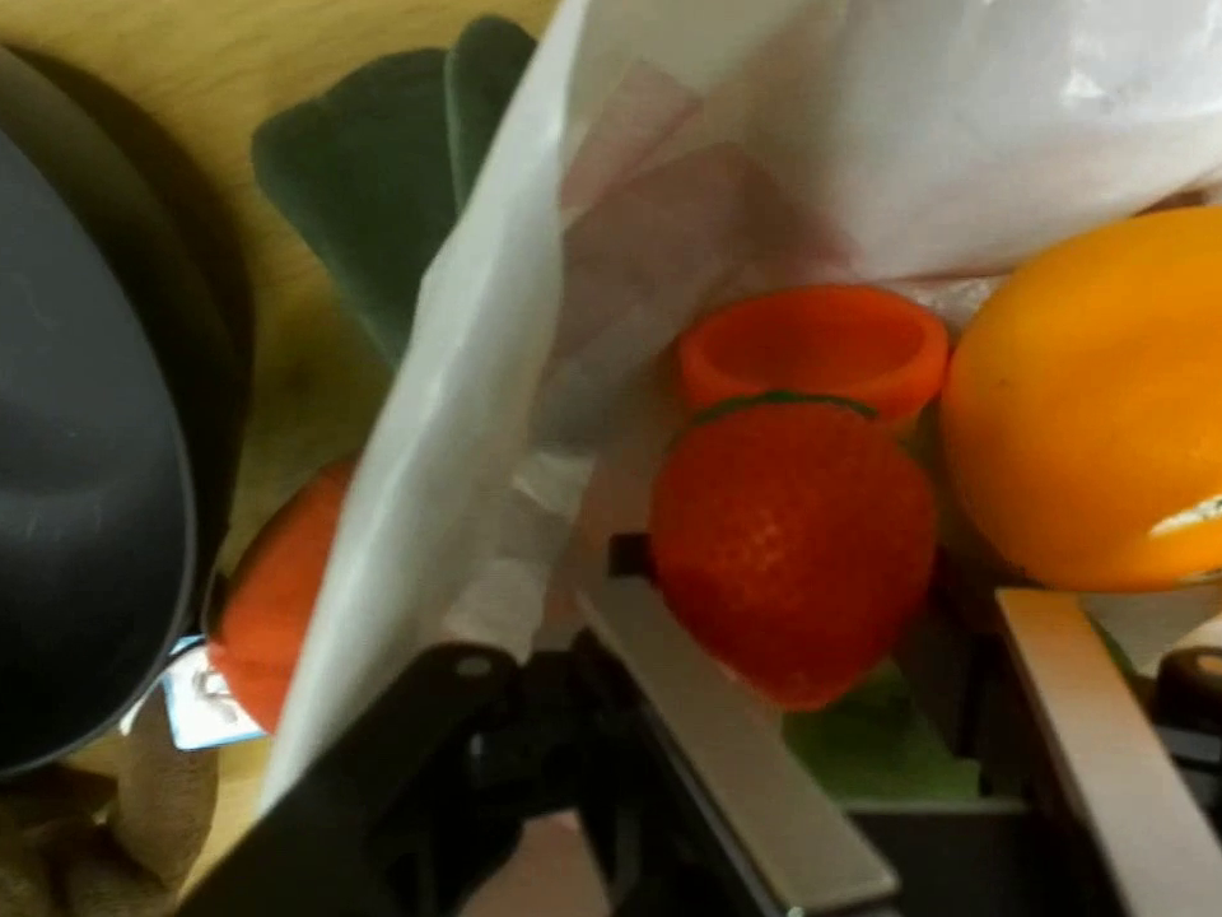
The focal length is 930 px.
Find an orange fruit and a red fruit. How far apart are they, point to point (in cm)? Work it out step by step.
Orange fruit: pixel (1181, 386), depth ≈ 14.2 cm
Red fruit: pixel (791, 517), depth ≈ 12.9 cm
Offset in the image plane ≈ 6.5 cm
Depth offset = 14.2 - 12.9 = 1.3 cm
Straight-line distance = sqrt(offset in the image plane^2 + depth offset^2) = sqrt(6.5^2 + 1.3^2) = 6.6 cm
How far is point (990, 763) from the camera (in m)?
0.135
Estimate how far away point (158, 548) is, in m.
0.230
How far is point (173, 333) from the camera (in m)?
0.165
